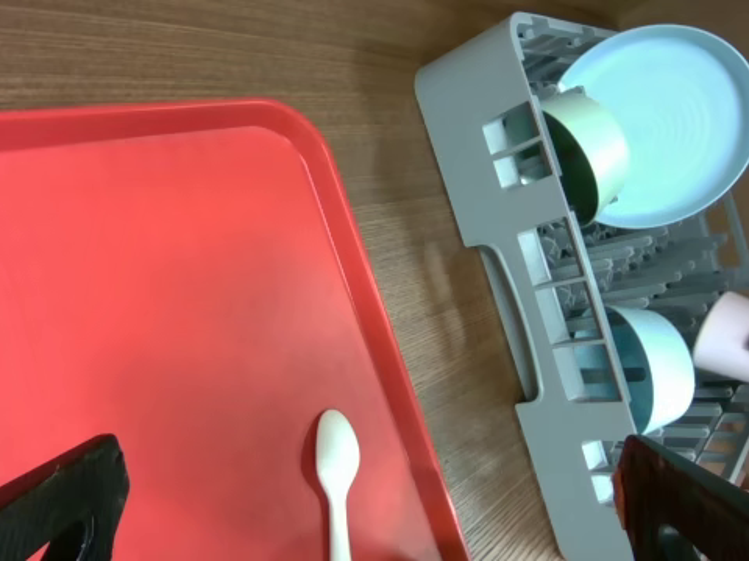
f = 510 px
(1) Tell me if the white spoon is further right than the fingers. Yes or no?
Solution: No
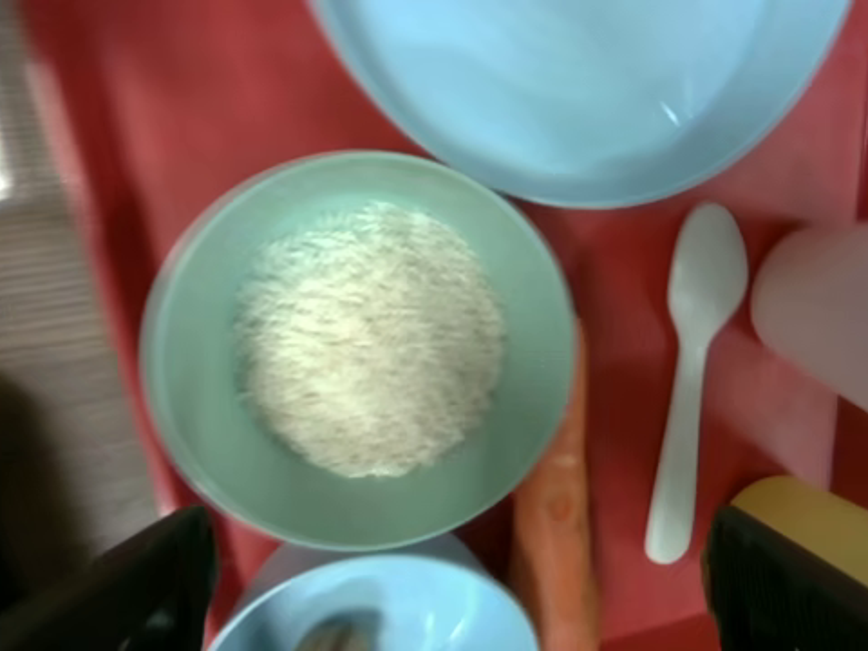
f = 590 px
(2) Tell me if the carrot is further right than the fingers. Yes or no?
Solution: Yes
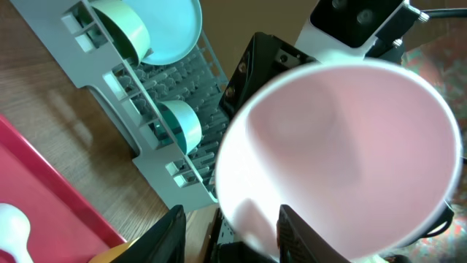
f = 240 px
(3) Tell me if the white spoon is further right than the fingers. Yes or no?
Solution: No
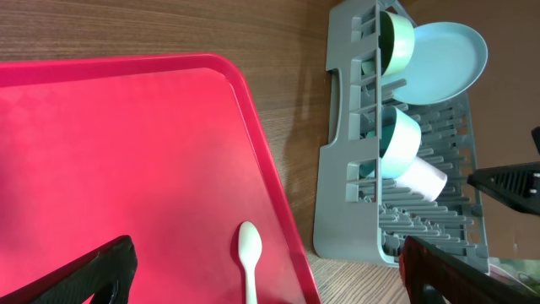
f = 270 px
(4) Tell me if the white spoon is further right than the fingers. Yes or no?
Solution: No
